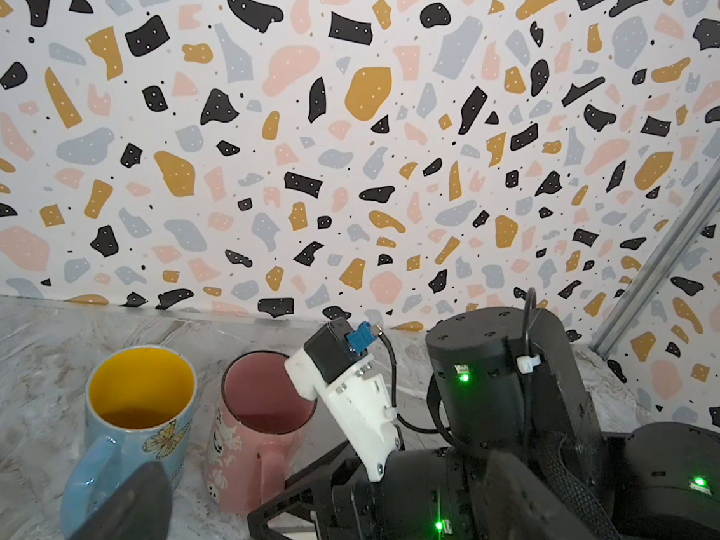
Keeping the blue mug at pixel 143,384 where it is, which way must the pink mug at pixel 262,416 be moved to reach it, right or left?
left
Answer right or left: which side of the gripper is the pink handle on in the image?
left
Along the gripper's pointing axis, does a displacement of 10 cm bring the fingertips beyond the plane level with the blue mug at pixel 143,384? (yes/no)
no
